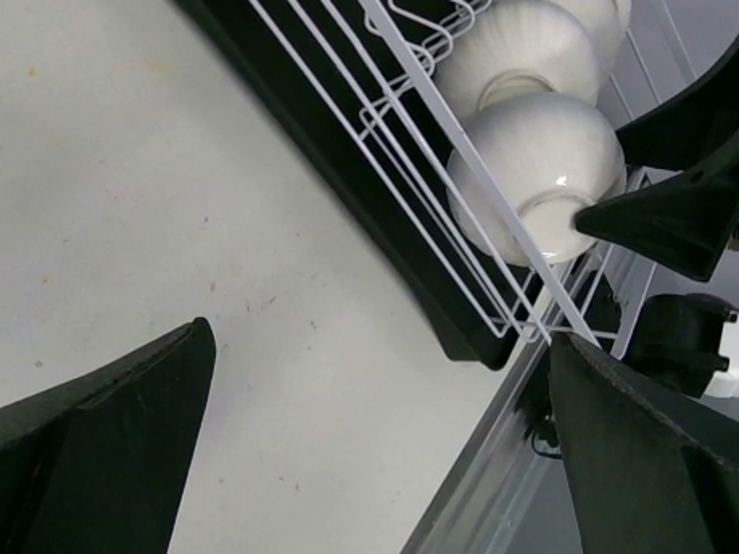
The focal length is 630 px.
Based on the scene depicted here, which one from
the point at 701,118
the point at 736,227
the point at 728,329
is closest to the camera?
the point at 736,227

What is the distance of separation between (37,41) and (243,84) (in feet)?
0.398

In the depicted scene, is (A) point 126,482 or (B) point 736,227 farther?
(B) point 736,227

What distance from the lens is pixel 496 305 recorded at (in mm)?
479

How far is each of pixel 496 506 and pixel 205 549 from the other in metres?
0.272

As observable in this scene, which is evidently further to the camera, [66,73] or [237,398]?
[237,398]

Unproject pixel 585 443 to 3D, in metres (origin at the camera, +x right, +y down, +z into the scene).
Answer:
(0.041, 0.032, 0.119)

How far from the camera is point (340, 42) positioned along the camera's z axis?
39.4 centimetres

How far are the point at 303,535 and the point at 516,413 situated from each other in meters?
0.239

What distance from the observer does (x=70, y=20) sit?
34.9cm

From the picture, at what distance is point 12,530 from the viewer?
0.078 metres

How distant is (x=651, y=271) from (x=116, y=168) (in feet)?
2.058

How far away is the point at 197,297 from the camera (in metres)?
0.385

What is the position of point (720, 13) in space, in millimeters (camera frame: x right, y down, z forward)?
(363, -272, 621)

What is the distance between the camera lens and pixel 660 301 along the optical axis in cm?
55.3

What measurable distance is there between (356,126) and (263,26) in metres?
0.082

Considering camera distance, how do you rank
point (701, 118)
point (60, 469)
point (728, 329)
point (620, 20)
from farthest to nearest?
point (728, 329) → point (620, 20) → point (701, 118) → point (60, 469)

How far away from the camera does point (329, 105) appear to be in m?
0.389

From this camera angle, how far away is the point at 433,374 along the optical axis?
51.1 cm

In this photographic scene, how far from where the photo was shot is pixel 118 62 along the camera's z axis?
0.364 m

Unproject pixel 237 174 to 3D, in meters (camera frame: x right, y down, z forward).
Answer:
(-0.084, -0.066, 0.409)

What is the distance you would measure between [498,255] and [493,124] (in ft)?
0.266

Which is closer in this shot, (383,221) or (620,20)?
(383,221)
